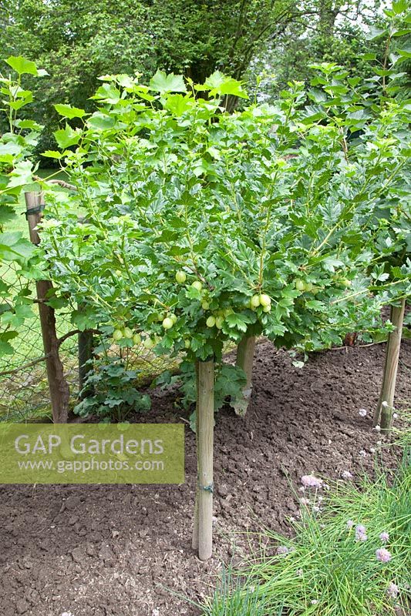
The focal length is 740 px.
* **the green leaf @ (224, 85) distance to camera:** 7.6 feet
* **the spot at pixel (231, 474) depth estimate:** 11.1 feet
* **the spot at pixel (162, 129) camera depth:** 7.6 feet
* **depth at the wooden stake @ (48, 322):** 11.3 feet
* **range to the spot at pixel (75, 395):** 12.9 feet
